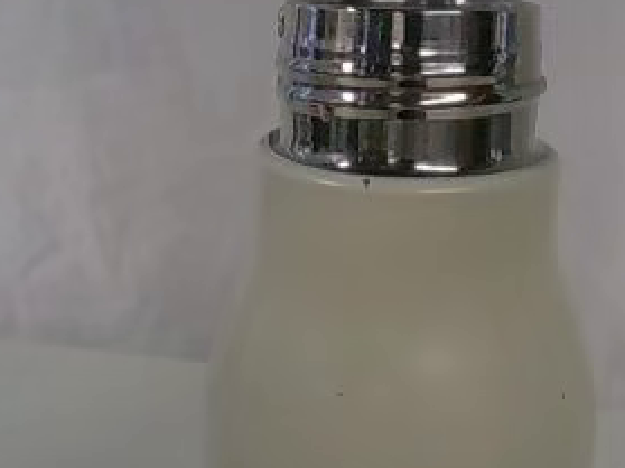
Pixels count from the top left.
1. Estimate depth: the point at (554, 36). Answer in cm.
48.5 centimetres
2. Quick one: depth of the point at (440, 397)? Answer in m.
0.124 metres
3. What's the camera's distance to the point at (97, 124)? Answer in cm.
57.1 centimetres
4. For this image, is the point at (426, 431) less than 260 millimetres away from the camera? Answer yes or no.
yes
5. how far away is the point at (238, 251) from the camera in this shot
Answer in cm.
56.8 centimetres
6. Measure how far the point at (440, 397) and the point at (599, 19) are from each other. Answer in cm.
40.3 centimetres
